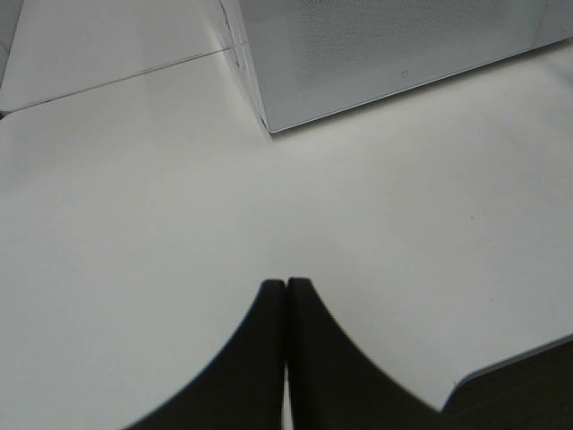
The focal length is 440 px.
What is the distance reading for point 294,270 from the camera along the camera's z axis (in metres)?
0.422

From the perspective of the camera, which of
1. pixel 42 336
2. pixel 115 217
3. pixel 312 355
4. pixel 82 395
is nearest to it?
pixel 312 355

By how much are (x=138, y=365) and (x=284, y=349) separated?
337mm

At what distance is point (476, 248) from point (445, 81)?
10.14 inches

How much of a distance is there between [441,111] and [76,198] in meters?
0.456

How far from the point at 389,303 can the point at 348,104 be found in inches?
10.12

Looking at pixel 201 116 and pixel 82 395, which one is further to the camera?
pixel 201 116

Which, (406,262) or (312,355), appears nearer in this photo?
(312,355)

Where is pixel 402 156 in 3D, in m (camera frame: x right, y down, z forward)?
(0.132, -0.044, 0.497)

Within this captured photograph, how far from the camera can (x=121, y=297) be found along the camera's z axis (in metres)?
0.436

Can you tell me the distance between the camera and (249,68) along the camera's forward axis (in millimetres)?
500

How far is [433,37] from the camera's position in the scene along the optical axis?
50.6 centimetres

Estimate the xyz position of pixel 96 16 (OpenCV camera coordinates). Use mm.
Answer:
(-376, -357, 891)

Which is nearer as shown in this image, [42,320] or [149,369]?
[149,369]

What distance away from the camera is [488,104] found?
1.735 feet

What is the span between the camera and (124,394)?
0.370 metres

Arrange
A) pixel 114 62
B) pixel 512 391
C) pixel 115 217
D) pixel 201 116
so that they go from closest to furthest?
pixel 512 391 → pixel 115 217 → pixel 201 116 → pixel 114 62

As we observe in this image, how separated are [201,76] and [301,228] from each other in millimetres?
344

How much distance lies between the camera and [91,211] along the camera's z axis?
524 mm

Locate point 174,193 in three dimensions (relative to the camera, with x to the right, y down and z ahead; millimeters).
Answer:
(-130, -2, 520)

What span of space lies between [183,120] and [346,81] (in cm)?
23.4

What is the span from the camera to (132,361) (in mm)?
389

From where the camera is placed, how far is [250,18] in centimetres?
42.9
